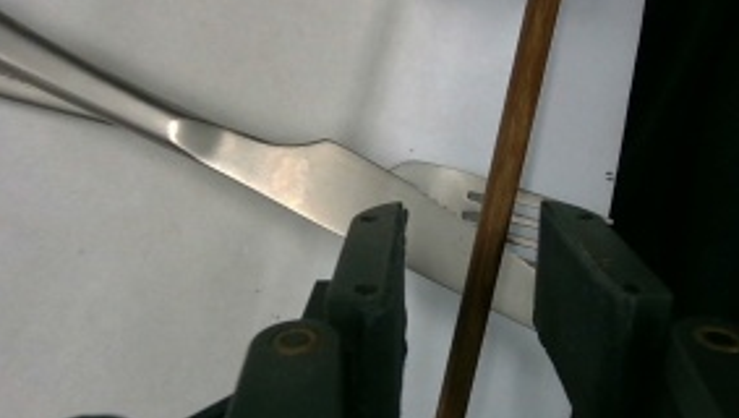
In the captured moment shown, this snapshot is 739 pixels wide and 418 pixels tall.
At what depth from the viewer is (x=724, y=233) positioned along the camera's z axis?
186 millimetres

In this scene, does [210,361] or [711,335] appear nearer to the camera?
[711,335]

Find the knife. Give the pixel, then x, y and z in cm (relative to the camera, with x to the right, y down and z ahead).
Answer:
(265, 163), at (-2.6, -1.1, 14.5)

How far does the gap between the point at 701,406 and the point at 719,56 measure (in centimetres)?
18.9

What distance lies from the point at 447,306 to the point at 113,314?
0.09 m

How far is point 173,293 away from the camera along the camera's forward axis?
157 millimetres

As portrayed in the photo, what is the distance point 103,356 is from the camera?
0.512 ft

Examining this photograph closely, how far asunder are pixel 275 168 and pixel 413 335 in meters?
0.06

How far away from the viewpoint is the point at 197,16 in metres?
0.16

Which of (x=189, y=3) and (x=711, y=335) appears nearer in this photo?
(x=711, y=335)

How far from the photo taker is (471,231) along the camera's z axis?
14.3cm

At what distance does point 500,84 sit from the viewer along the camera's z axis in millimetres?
163

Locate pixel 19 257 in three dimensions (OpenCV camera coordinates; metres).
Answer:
(-0.091, 0.013, 0.156)

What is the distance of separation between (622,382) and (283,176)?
9.6 centimetres

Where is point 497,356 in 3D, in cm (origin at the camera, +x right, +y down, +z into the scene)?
(3.7, 4.3, 16.1)

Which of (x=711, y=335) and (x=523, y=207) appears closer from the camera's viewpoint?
(x=711, y=335)

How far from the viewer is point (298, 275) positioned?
159 mm

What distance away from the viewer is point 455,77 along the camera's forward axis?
0.16 meters
